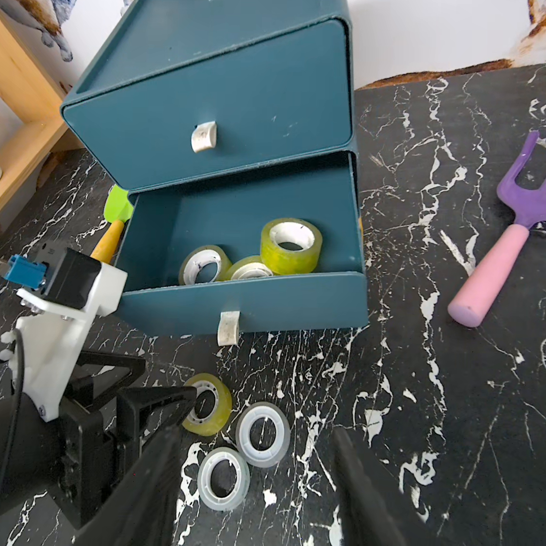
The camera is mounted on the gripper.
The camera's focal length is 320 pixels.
[request] Where's the pulled-out bottom teal drawer at (215, 212) relative to the claw, left or right?
[reply] That's left.
[request] my fingertips and the purple rake at (536, 207), less than 150 millimetres apart? Return a boolean.
[reply] False
[request] If we only count the gripper's forward direction, how far is the pale handle at (472, 302) from the fingertips?
[reply] Roughly 159 millimetres ahead of the tips.
[request] How big is the sideways gap from the hand to the stored yellow-green roll at (286, 262), and which way?
[reply] 19 millimetres to the right, roughly.
